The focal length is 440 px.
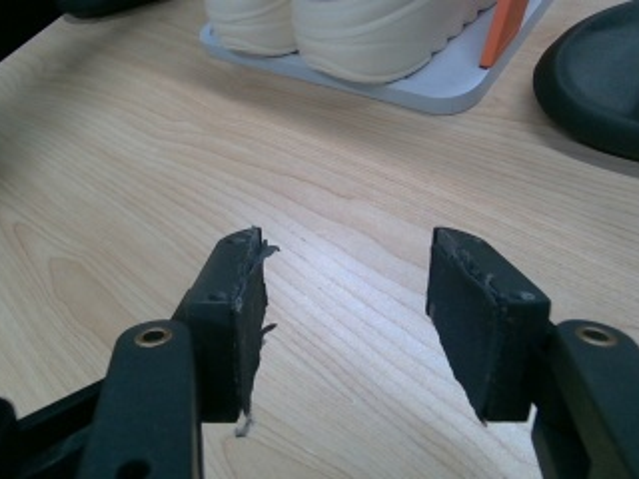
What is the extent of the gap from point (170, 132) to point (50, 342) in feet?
0.522

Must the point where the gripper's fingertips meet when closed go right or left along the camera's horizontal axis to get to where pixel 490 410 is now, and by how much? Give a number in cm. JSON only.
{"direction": "right", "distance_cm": 2.4}

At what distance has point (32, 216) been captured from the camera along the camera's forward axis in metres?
0.301

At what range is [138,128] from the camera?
324 mm

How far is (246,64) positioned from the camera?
1.089ft

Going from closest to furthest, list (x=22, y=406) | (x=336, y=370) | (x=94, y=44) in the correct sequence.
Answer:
(x=336, y=370)
(x=22, y=406)
(x=94, y=44)

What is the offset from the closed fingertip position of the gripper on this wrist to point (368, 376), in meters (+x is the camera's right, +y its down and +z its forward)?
(0.013, 0.050, 0.068)

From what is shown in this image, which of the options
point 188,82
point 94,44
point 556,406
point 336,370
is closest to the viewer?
point 556,406

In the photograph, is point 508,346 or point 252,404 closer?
point 508,346

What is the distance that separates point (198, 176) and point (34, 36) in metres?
0.380

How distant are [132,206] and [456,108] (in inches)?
8.16

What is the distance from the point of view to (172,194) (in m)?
0.275

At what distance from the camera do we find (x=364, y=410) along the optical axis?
174 millimetres

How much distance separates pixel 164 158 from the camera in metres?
0.296

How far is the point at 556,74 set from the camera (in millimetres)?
214

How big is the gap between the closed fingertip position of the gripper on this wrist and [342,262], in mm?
102

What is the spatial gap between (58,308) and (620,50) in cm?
32.8

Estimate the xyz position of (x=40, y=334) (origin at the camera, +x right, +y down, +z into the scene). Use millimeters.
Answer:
(-157, 53, 240)

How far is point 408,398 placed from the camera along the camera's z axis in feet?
0.564

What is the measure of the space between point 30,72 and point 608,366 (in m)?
0.531

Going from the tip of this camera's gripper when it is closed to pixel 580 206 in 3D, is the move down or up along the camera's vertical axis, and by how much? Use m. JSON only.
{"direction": "up", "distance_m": 0.021}

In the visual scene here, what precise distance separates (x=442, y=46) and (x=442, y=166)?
0.083 metres

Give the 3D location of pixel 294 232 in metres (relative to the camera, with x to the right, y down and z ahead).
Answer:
(-0.013, -0.004, 0.232)

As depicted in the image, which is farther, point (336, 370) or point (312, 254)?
point (312, 254)

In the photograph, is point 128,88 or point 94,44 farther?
point 94,44

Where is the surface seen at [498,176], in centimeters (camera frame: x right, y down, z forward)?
(8.9, -3.1, 21.8)

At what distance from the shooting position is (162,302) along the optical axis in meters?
0.230
